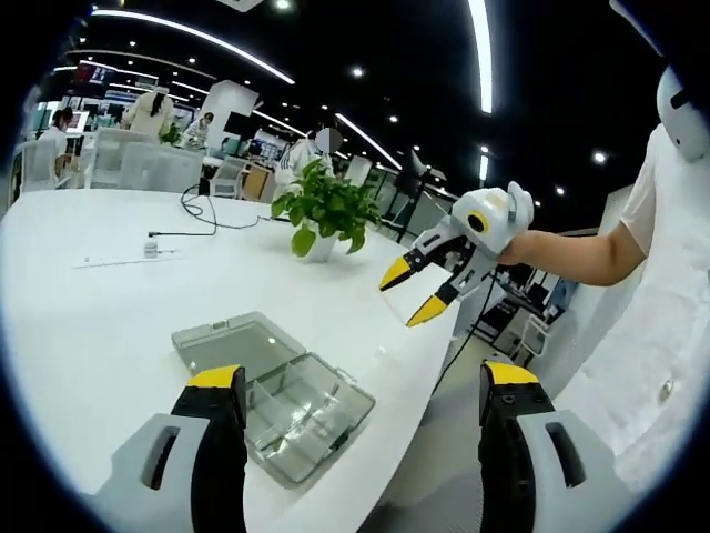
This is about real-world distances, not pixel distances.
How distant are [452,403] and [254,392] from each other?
0.305 metres

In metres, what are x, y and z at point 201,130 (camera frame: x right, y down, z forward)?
(-2.472, -2.097, 2.558)

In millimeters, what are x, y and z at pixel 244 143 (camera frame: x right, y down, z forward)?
(-1897, -1993, 3125)

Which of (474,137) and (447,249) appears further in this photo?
(474,137)

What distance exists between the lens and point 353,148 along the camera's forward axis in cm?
535.1

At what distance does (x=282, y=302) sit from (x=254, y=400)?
260mm

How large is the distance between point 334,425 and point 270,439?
0.090 meters

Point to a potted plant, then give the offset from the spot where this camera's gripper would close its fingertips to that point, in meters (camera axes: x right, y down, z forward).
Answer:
(323, 217), offset (-0.114, -0.203, 0.569)

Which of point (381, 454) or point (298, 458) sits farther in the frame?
point (381, 454)

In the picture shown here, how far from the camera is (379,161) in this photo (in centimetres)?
554.7

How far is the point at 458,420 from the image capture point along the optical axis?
0.268 metres

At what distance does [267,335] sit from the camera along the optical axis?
1.080 feet

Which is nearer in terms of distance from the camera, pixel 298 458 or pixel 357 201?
pixel 298 458

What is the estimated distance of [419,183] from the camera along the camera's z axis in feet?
6.897

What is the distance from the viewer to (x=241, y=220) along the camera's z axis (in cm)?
83.7

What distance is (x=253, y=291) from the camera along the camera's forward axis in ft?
1.507

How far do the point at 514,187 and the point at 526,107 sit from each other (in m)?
3.292

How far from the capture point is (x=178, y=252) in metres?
0.433
